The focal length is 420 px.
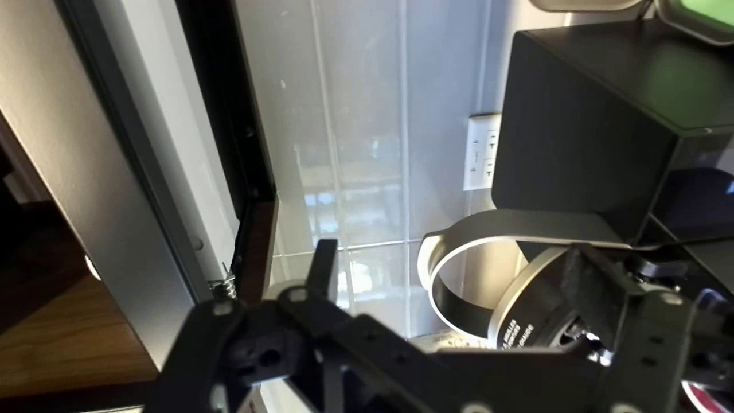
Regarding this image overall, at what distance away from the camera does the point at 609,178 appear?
0.280m

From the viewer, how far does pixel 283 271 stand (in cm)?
72.8

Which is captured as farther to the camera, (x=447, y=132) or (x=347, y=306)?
(x=347, y=306)

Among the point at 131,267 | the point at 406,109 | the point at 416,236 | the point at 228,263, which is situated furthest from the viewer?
the point at 416,236

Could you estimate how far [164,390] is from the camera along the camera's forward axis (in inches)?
3.21

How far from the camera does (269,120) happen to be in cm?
56.2

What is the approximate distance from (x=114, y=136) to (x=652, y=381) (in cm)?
20.0

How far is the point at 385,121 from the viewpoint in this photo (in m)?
0.580

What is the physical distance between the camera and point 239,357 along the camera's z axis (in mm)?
109

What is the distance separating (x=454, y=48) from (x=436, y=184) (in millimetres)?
204

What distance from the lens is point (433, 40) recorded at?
52.3cm

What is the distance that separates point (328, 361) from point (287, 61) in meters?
0.487

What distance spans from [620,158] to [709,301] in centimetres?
9.6

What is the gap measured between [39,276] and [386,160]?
17.90 inches

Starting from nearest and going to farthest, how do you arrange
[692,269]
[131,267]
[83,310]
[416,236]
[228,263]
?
[131,267] → [692,269] → [228,263] → [83,310] → [416,236]

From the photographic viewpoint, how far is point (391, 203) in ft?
2.181

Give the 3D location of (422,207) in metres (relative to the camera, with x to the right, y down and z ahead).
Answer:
(0.085, -0.002, 0.677)

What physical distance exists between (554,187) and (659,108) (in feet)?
0.369

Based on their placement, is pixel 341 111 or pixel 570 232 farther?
pixel 341 111

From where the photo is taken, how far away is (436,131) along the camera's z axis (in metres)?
0.596

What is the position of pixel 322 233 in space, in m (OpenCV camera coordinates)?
(-0.077, 0.041, 0.685)

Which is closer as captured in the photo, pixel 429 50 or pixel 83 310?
pixel 83 310

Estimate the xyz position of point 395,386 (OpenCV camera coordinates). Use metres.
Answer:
(0.005, 0.032, 0.076)
